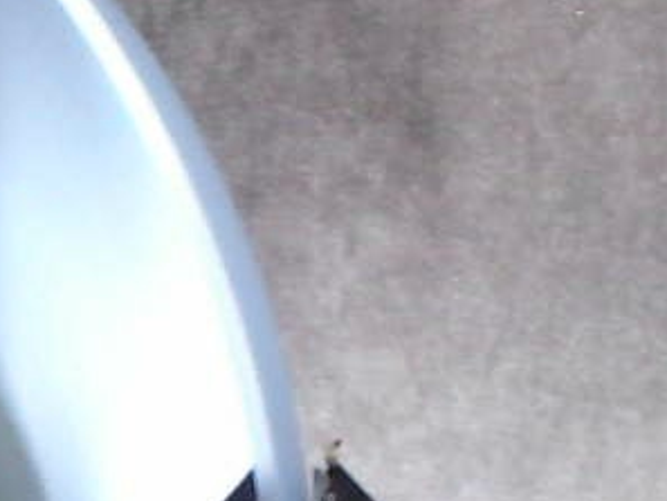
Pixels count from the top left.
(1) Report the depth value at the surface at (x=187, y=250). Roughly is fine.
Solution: About 108 mm
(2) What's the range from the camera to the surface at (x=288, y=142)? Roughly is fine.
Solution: About 271 mm
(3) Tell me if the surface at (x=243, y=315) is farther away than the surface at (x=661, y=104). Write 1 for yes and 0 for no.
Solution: 0
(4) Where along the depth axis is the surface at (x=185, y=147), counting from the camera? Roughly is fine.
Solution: About 108 mm
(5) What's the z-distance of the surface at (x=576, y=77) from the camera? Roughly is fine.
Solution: About 232 mm
